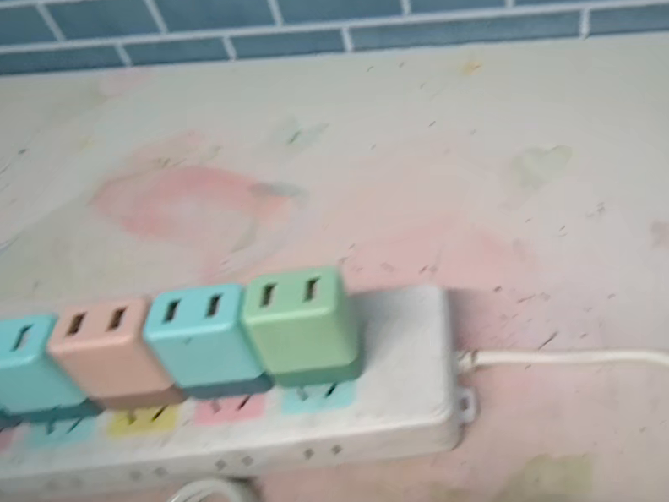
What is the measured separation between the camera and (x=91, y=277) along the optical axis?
430mm

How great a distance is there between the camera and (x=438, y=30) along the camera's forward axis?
0.557m

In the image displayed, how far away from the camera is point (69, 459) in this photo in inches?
11.02

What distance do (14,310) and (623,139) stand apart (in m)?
0.424

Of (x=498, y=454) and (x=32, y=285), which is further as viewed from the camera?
(x=32, y=285)

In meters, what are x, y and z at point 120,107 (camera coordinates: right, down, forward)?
(-0.185, -0.114, 0.597)

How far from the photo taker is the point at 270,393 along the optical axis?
26.8cm

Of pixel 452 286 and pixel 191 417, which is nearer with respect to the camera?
pixel 191 417

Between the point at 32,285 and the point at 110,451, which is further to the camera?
the point at 32,285

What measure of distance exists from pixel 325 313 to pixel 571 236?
17.5 cm

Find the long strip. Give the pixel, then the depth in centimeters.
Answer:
(390, 395), 24.8 centimeters

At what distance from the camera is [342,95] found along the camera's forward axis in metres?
0.511

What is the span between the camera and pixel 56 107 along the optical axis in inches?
24.89

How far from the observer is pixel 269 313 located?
23.8 cm

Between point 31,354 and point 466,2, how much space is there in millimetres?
438

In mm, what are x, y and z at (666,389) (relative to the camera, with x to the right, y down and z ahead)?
(157, 60, 240)

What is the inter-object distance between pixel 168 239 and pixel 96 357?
0.595ft

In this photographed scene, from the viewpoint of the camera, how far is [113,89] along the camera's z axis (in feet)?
2.060
